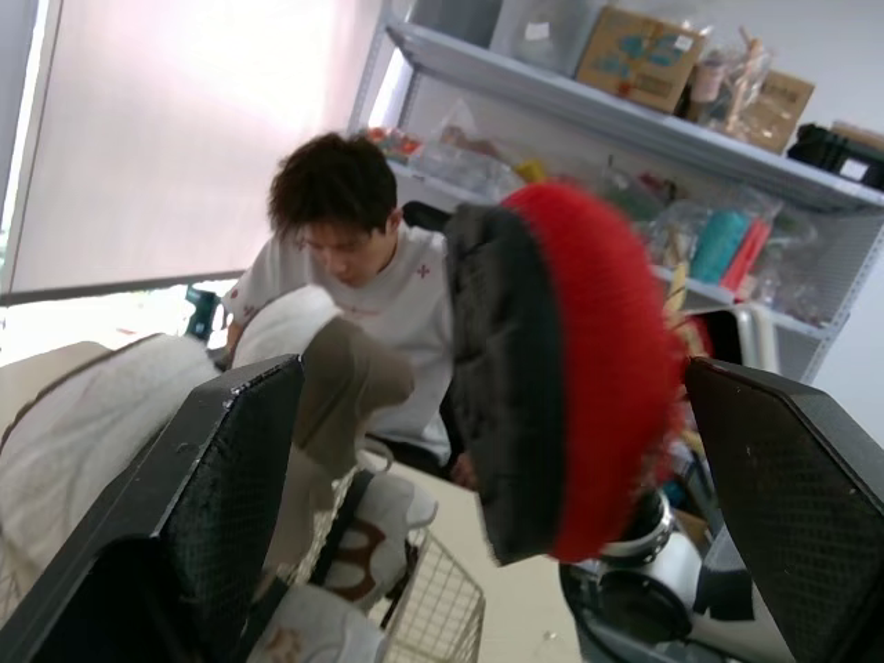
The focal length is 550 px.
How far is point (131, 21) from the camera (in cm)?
96.3
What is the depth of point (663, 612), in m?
0.301
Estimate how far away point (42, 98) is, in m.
0.873
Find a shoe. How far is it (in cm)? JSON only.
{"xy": [369, 565], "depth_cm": 38.3}
